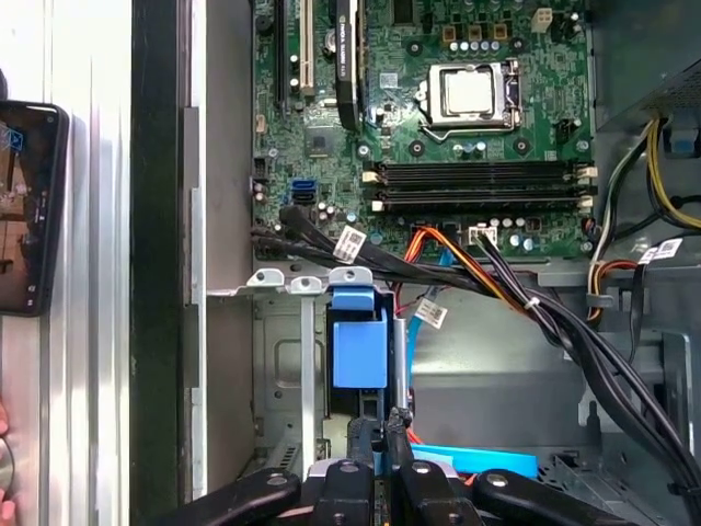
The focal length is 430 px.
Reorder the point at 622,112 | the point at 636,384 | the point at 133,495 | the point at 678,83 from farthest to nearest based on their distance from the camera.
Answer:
1. the point at 622,112
2. the point at 678,83
3. the point at 636,384
4. the point at 133,495

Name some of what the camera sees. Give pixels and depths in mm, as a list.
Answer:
- cage [279, 363]: 325 mm
- phone [27, 209]: 332 mm

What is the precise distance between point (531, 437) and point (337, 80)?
28.3cm

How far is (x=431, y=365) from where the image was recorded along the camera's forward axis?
32.5 cm

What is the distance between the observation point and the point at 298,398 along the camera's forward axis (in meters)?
0.323

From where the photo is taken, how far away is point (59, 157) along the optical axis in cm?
33.4

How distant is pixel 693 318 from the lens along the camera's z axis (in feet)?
0.694

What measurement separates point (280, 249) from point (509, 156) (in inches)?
6.98

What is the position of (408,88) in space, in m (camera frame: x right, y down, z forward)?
(0.042, -0.131, 0.316)

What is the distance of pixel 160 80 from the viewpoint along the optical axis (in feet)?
0.528

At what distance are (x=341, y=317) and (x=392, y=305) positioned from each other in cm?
2.4

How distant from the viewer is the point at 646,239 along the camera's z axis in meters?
0.311

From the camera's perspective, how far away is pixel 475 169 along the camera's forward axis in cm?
30.4

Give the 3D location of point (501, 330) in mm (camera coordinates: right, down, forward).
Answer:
(113, 47, 324)

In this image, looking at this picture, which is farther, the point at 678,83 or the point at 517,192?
the point at 517,192

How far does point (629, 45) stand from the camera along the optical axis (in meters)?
0.277

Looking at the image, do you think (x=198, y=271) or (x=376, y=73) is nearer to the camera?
(x=198, y=271)

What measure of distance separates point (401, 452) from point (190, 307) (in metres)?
0.093
